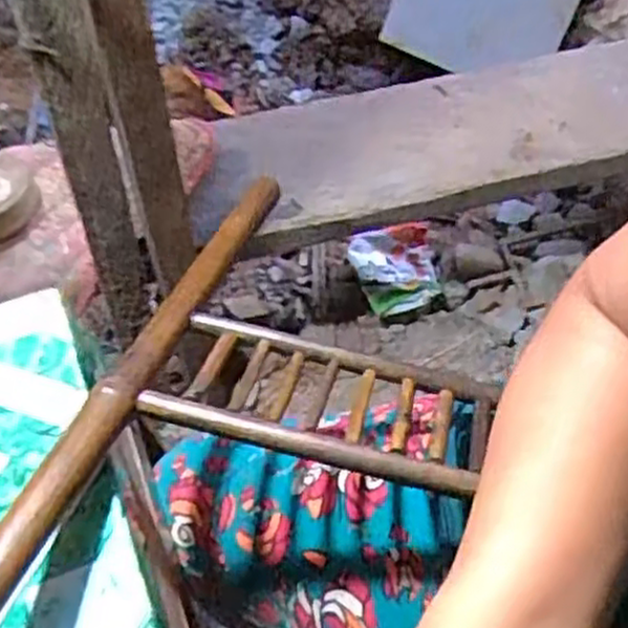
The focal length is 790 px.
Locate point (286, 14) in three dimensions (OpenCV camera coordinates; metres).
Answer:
(-0.037, -0.445, 1.222)

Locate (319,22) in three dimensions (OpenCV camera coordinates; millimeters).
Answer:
(11, -431, 1213)

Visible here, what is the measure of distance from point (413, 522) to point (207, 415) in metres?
0.136

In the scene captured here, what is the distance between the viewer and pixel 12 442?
426 mm

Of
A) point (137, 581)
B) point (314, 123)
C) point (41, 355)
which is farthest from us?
point (314, 123)

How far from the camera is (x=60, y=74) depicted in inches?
24.32

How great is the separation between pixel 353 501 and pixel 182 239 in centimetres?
38.3

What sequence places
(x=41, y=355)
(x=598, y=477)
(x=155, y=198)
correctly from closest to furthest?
(x=598, y=477)
(x=41, y=355)
(x=155, y=198)

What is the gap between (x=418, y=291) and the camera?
1.057 meters

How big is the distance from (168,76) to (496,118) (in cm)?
50.3

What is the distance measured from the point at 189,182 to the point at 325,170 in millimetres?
145

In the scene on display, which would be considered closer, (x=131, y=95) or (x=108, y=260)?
(x=131, y=95)

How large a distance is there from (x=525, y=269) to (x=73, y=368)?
2.574ft

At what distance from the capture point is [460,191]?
88.2cm

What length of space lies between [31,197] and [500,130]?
52.0 cm

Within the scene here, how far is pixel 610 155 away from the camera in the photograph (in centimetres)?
91.3

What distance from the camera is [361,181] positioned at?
0.876 m

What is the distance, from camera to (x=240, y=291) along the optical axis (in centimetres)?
111.5

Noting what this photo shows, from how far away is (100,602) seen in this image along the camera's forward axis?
379 mm

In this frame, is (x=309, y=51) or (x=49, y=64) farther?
(x=309, y=51)

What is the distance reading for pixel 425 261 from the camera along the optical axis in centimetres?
110.3

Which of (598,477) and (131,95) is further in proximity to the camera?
(131,95)

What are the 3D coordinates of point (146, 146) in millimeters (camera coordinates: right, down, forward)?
(-135, -136, 675)
